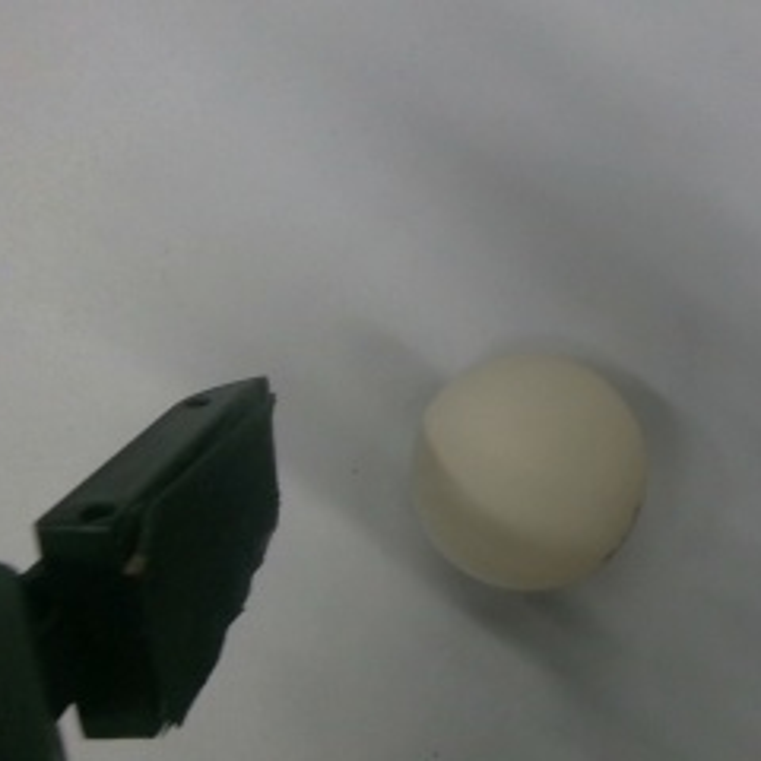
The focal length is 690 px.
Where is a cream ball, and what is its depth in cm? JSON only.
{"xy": [531, 470], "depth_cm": 10.2}
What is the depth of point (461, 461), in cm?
10.7
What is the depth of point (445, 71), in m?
0.15
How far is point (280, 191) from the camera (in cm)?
14.3
